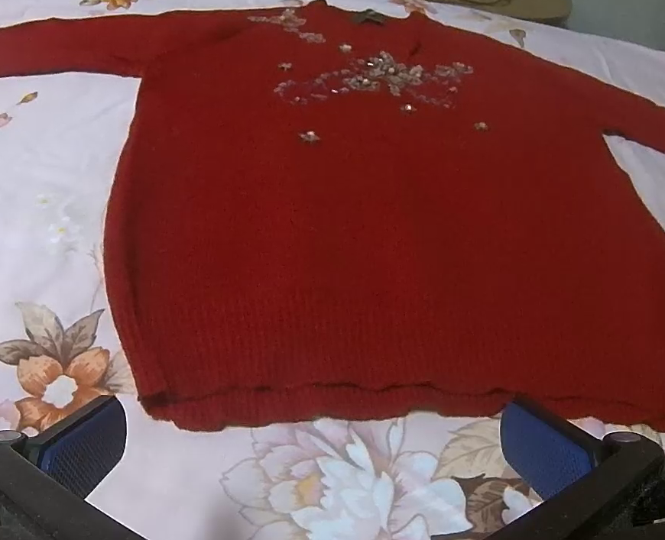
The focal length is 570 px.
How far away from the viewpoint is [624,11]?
1326mm

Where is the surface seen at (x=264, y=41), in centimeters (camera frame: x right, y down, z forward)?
(-6.9, -23.2, 54.5)

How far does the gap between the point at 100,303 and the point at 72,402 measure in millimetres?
63

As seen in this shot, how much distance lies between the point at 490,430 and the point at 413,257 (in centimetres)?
11.4

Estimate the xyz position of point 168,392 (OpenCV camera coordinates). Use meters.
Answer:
(-0.074, 0.056, 0.249)

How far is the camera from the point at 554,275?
1.096 ft

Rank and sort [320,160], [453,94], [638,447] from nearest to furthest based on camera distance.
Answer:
[638,447]
[320,160]
[453,94]

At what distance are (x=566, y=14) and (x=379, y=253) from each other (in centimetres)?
110.9

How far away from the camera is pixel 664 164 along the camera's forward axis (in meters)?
0.483

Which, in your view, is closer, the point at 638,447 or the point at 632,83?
the point at 638,447

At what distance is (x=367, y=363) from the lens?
10.79 inches

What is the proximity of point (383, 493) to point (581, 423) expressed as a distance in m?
0.108

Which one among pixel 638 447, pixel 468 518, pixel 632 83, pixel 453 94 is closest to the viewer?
pixel 638 447

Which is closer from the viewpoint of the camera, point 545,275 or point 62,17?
point 545,275

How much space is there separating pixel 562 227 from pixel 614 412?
148 millimetres

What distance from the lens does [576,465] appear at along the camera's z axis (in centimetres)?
10.2

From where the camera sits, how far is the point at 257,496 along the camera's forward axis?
0.735ft

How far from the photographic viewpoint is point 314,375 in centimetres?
26.5

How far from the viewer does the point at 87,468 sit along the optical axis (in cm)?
11.1

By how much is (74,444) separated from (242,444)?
0.460 feet

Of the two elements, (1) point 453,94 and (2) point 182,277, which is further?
(1) point 453,94

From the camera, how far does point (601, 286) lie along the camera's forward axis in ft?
1.086

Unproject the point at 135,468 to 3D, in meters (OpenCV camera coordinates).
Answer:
(-0.084, 0.086, 0.224)
